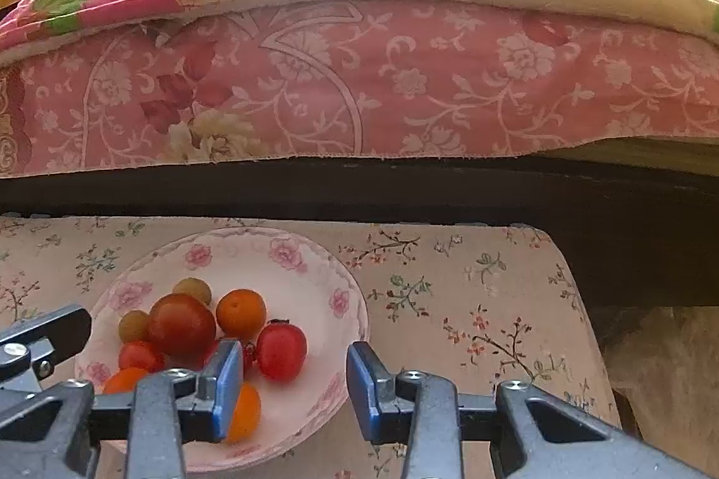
**Question:** Viewed in portrait after a clockwise quarter-turn, does the small tan round fruit at (x=135, y=321) lie toward the top or bottom?
**Answer:** top

**Question:** For someone standing across from the camera and looking straight back at it, is the small red tomato at (x=282, y=340) to the left or right of the small tan round fruit at (x=135, y=321)?
**Answer:** left

